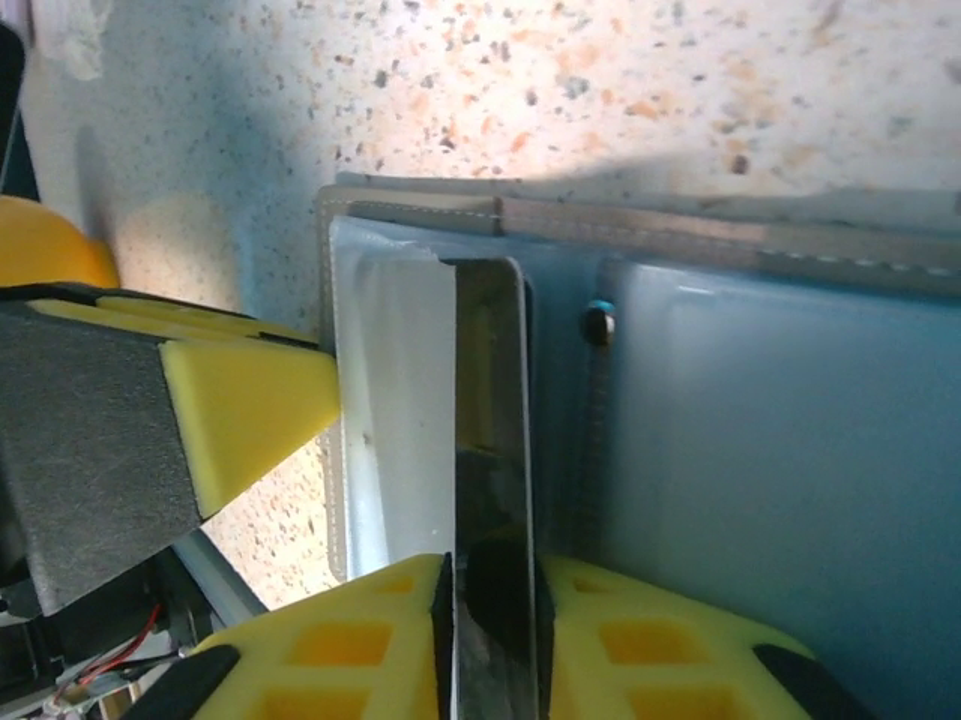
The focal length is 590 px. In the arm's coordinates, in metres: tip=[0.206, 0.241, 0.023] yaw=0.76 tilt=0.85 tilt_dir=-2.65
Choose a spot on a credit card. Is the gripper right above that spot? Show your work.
Credit card: pixel (488, 422)
Spot straight below the gripper: (491, 584)
Error right in the picture ≈ 0.001 m
Error up in the picture ≈ 0.029 m
Picture right, in the arm's axes = (cos(yaw), sin(yaw)) = (cos(0.76), sin(0.76)) = (0.725, 0.689)
Picture up, in the arm's axes = (-sin(yaw), cos(yaw)) = (-0.689, 0.725)
Move = error right × picture right + error up × picture up = 0.001 × (0.725, 0.689) + 0.029 × (-0.689, 0.725) = (-0.019, 0.022) m
New position = tip + move = (0.206, 0.241) + (-0.019, 0.022) = (0.187, 0.263) m
Length of the move = √((-0.019)² + 0.022²) = 0.029 m
Lined up (within 0.02 m)? 0.029 ≥ 0.02, so no
